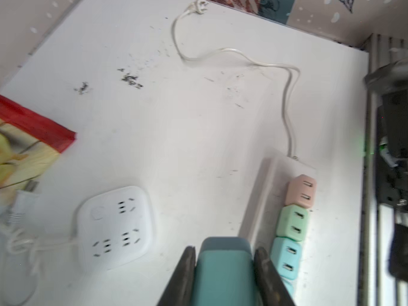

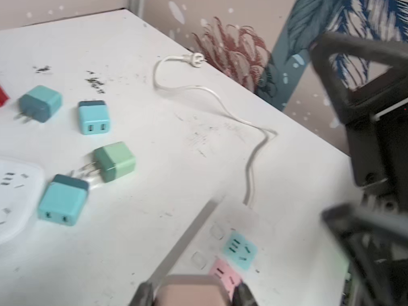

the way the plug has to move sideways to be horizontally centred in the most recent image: right.
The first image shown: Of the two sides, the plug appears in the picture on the right.
